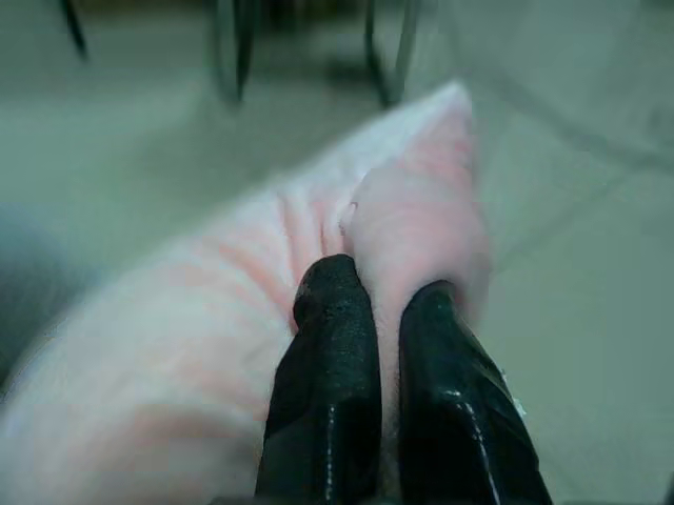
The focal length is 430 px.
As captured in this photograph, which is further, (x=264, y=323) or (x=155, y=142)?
(x=155, y=142)

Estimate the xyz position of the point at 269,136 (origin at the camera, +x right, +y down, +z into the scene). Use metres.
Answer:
(-0.139, -0.229, 0.848)

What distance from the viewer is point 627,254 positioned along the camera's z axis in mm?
793

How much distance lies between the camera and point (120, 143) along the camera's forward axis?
0.824 m

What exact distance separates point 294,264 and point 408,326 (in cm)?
3.9

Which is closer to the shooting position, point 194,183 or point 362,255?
point 362,255

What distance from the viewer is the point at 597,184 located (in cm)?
85.8

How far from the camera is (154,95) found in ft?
2.966

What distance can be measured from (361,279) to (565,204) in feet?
2.831

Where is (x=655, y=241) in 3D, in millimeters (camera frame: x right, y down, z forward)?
(596, -21, 810)

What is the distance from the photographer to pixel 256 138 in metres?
0.844

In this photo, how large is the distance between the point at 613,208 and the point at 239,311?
0.921m

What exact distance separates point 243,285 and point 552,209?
2.745ft

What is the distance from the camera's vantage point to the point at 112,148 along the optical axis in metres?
0.817

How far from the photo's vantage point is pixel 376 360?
6.3cm

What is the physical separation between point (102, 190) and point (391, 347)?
839 millimetres

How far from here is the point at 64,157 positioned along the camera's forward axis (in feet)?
2.647

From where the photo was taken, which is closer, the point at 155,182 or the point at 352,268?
the point at 352,268

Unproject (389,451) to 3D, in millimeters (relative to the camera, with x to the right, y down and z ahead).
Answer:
(7, 30, 64)

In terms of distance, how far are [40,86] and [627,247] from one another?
1207mm

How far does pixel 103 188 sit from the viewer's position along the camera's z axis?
777 millimetres
